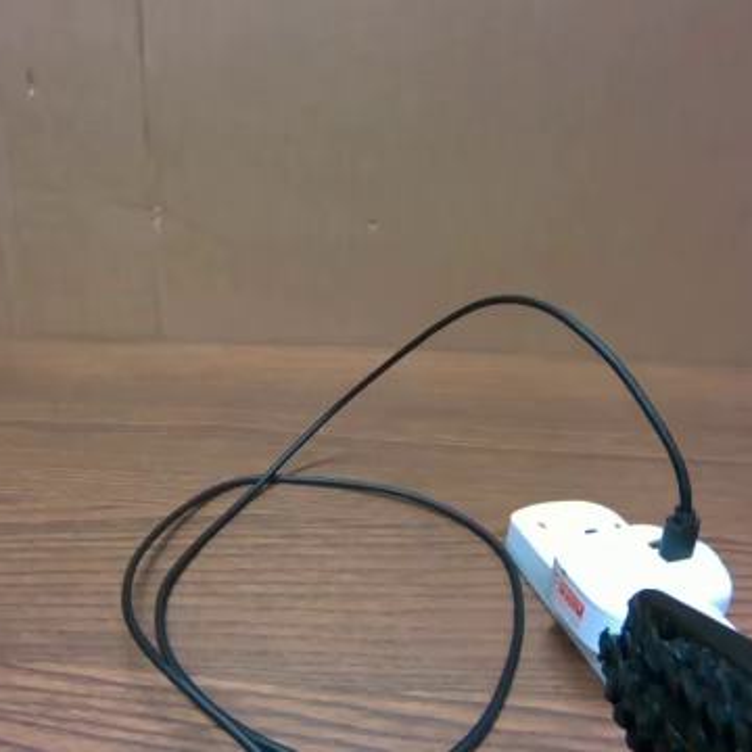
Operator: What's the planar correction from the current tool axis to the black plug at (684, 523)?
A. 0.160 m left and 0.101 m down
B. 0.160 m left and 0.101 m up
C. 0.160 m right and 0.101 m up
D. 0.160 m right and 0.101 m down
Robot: D
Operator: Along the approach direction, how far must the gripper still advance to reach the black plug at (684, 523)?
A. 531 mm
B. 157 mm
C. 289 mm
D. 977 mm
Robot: B
